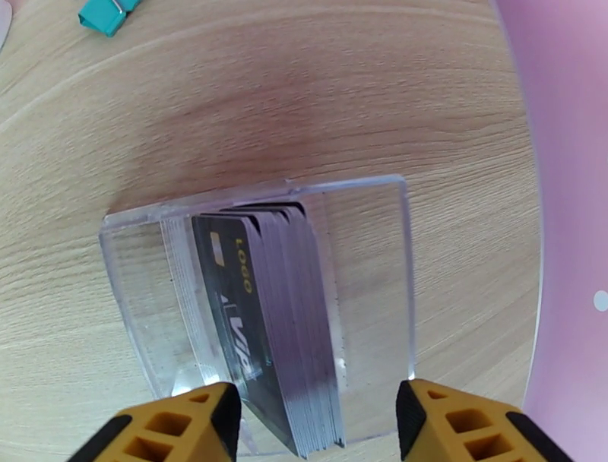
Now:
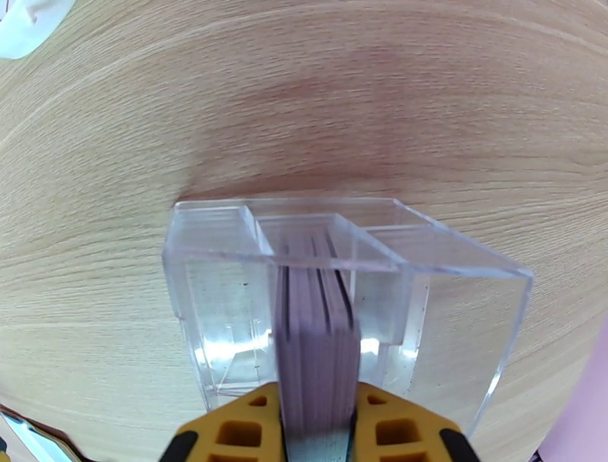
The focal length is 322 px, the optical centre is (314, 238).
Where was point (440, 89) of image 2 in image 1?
[255, 87]
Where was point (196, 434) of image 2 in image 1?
on the gripper
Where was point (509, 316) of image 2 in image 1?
[396, 306]
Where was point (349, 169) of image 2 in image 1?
[176, 175]
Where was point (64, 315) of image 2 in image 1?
out of view
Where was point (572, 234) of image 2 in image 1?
[456, 207]
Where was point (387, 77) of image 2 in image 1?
[203, 88]
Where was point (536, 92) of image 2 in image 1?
[372, 69]
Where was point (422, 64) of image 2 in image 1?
[237, 69]
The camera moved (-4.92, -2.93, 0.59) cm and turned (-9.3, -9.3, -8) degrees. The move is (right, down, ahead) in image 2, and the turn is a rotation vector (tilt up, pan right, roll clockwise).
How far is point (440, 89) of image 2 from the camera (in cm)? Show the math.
Same point in image 1: (255, 87)
Lens distortion: too large to triangulate
Depth: about 11.9 cm
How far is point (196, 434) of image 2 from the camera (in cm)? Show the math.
Same point in image 1: it moves with the camera, so can't triangulate
Depth: about 5.9 cm
